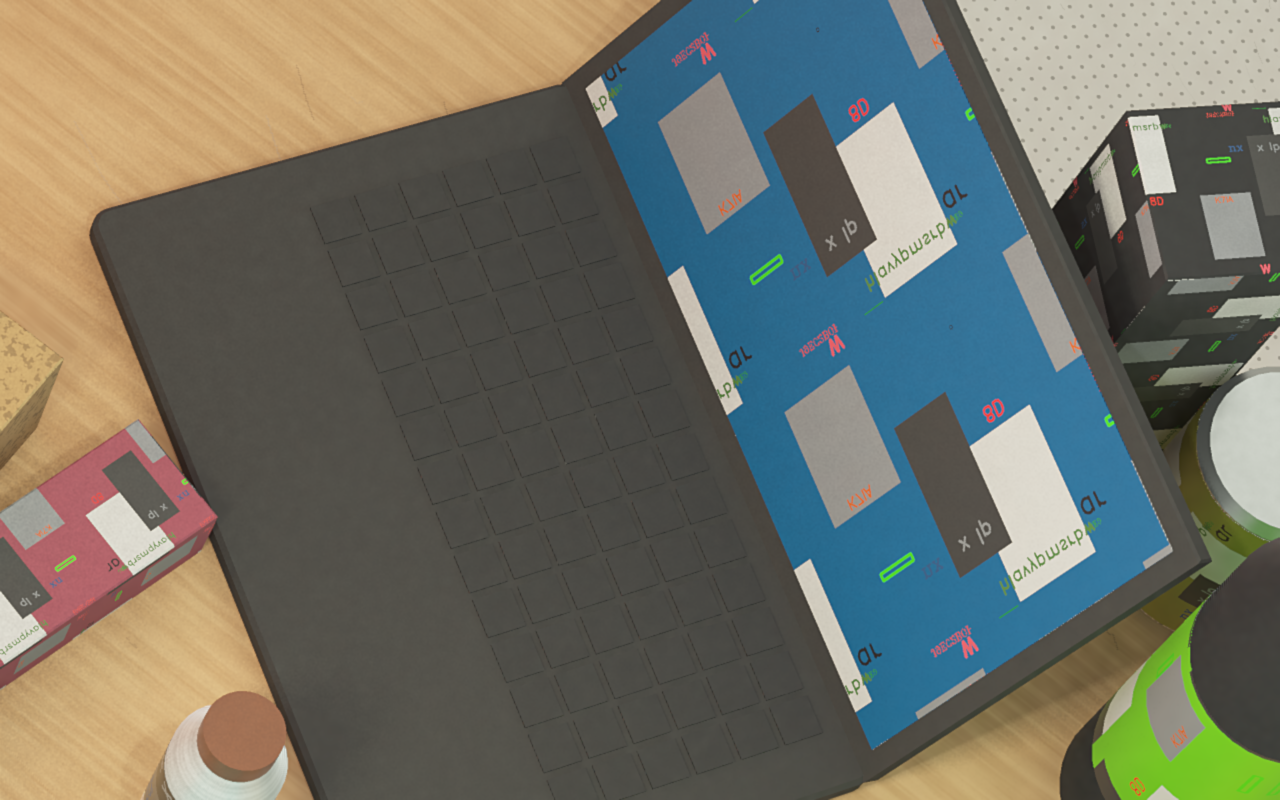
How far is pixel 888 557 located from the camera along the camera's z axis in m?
2.066

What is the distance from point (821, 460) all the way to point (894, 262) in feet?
0.284

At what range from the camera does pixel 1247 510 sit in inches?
81.02

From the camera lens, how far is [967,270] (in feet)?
6.651

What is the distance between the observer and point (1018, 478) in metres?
2.017

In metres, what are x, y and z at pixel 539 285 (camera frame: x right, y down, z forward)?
(-0.039, -0.045, 2.130)

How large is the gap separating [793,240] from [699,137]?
6.2 centimetres

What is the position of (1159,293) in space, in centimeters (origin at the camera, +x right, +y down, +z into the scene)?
(19.1, -3.9, 199.5)

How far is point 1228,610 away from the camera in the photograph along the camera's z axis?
1.950 m

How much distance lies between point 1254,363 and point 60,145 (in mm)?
1299

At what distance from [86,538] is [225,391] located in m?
0.097

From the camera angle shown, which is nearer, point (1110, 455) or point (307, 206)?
point (1110, 455)

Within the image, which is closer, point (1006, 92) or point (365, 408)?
point (365, 408)

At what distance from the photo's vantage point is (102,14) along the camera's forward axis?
2.142 metres

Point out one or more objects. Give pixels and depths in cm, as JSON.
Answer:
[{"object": "bottle", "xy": [224, 753], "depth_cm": 192.4}]

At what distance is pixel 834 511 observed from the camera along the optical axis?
6.835ft

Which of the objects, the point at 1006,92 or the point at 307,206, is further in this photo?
the point at 1006,92

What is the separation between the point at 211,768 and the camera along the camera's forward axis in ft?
6.340
